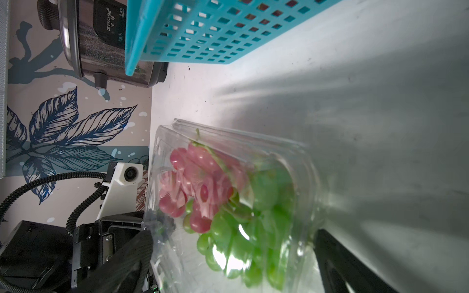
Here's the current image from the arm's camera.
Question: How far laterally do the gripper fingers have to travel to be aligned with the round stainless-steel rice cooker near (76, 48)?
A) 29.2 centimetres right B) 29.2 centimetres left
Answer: B

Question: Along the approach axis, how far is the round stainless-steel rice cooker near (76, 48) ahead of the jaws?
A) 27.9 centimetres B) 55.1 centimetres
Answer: A

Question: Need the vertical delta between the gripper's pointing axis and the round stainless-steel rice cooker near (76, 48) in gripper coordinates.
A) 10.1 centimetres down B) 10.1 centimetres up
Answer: B

